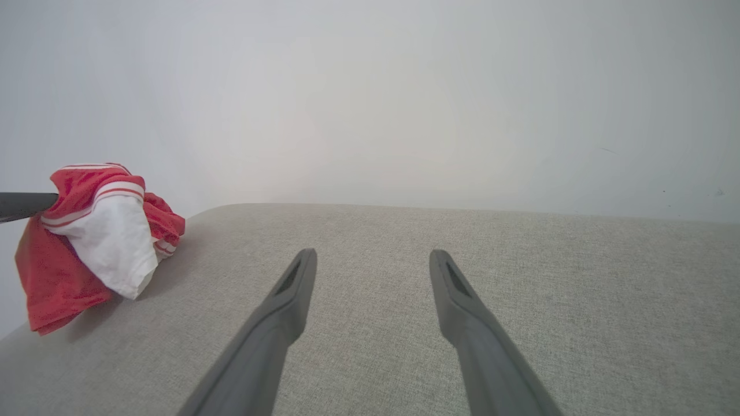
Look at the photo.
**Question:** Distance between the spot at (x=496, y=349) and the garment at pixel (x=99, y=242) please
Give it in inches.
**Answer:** about 15.6in

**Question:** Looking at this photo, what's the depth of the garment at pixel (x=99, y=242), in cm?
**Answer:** about 29.7cm

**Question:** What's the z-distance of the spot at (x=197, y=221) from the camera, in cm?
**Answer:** about 50.0cm

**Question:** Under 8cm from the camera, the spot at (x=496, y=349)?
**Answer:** yes

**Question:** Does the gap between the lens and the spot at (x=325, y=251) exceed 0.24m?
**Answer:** yes

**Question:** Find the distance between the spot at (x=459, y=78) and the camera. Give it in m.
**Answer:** about 0.435m

